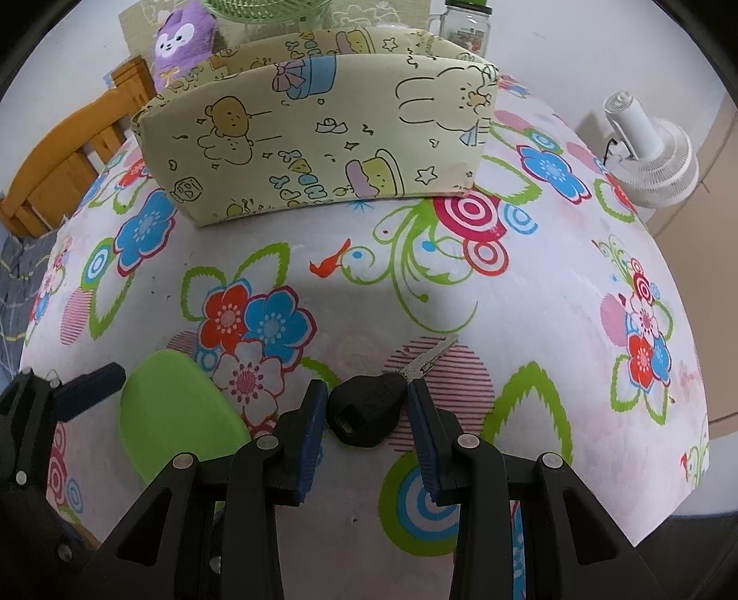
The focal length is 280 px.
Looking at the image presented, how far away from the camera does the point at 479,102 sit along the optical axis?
106 mm

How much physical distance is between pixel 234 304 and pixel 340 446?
9.5cm

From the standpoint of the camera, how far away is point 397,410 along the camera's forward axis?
0.119 metres

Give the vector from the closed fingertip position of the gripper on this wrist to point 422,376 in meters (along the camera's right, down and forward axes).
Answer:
(0.025, -0.008, 0.000)

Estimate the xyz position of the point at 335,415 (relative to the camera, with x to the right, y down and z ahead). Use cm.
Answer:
(-1.4, 4.3, 11.7)

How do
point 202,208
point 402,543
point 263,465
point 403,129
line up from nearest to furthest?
point 263,465, point 402,543, point 403,129, point 202,208

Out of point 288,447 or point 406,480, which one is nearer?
point 288,447

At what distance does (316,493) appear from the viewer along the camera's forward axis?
108 mm

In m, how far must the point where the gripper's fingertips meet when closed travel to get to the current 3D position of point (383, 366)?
0.015

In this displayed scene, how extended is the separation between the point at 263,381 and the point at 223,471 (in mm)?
65

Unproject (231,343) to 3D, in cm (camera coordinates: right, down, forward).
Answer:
(-7.2, 1.4, 13.8)

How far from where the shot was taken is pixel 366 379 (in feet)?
0.409

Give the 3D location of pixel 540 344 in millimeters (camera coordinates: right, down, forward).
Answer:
(95, 15, 135)

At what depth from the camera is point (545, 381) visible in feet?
0.414

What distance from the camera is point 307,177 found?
14.6 cm

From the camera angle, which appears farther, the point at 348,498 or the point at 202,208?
the point at 202,208

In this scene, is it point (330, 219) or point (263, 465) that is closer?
point (263, 465)

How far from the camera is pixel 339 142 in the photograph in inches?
4.95

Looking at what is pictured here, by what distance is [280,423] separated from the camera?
0.090 metres

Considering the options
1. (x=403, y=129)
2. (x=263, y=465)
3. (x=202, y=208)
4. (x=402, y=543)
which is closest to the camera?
(x=263, y=465)

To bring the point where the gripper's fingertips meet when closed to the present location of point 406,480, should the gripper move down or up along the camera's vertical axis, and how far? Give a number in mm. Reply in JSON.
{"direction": "down", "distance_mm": 36}

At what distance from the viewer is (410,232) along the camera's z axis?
0.541 feet

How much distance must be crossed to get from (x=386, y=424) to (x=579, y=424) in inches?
4.25

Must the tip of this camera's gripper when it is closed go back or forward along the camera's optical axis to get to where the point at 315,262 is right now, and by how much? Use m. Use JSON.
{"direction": "forward", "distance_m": 0.027}

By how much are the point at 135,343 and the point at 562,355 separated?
26.0 centimetres

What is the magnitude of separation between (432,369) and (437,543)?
8.6cm

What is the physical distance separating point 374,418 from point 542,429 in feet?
0.285
